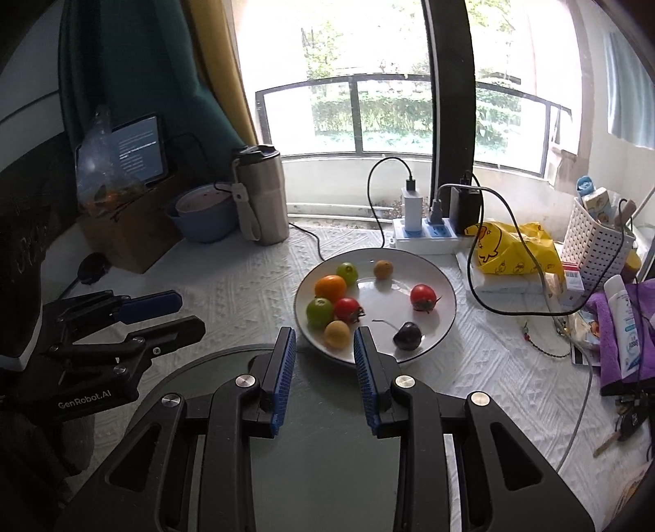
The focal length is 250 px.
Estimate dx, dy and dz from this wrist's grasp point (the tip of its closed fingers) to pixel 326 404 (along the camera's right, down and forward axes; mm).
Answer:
(1, 86, 71)

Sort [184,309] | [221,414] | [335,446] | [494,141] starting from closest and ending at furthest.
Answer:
[221,414] < [335,446] < [184,309] < [494,141]

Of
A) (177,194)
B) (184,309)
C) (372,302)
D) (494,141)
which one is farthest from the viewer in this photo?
(494,141)

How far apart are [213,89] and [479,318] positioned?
0.509m

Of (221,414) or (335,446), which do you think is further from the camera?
(335,446)

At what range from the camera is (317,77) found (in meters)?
1.429

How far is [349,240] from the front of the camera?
16.40 inches

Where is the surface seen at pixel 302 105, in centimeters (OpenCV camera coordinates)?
(-16.4, -121.0, 160.6)

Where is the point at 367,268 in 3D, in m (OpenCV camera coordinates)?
(0.056, 0.002, 0.328)

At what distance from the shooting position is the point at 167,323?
13.3 centimetres

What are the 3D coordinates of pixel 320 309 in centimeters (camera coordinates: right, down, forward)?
(-0.4, 4.4, 25.8)

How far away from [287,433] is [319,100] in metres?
1.938

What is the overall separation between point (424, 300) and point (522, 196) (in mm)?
1781

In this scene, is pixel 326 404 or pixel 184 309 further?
pixel 184 309

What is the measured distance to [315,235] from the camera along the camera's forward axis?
1.398 ft

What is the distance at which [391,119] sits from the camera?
60.23 inches

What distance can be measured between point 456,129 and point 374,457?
0.454 meters

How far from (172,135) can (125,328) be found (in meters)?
0.432

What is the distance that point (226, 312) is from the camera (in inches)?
12.21

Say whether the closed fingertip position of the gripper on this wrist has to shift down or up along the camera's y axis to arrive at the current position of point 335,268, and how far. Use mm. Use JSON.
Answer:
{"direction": "up", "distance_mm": 35}

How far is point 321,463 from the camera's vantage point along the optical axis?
0.512 feet

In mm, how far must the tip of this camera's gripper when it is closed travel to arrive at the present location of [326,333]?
116

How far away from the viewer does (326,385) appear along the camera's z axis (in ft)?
0.712

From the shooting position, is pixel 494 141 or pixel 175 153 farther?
pixel 494 141

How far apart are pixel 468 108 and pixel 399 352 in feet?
1.264

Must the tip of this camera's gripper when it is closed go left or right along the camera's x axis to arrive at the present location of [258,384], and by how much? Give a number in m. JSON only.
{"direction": "left", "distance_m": 0.023}

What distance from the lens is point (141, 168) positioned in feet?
1.364
